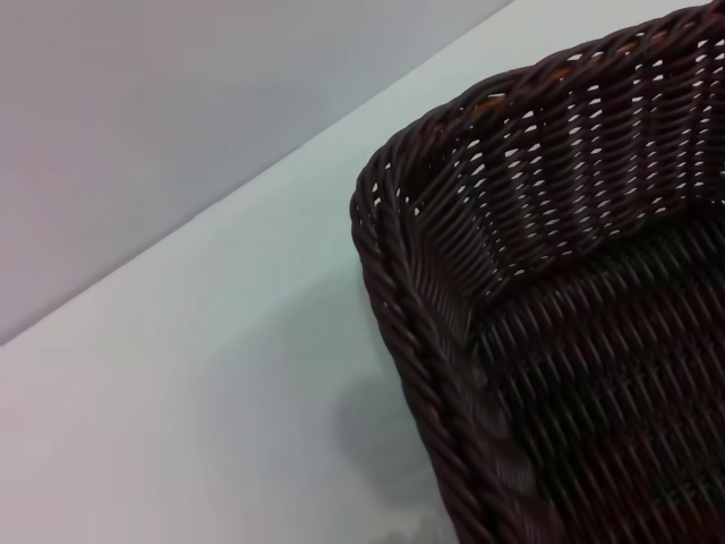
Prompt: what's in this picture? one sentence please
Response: a dark brown woven basket sits on a plain white surface, with a pale grey area behind it.

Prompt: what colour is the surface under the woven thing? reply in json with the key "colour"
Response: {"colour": "white"}

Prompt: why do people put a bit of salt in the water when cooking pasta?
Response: it seasons the pasta as it cooks so it tastes better.

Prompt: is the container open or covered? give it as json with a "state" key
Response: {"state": "open"}

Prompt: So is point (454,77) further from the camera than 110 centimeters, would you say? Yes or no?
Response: no

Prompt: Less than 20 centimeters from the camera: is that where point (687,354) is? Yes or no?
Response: no

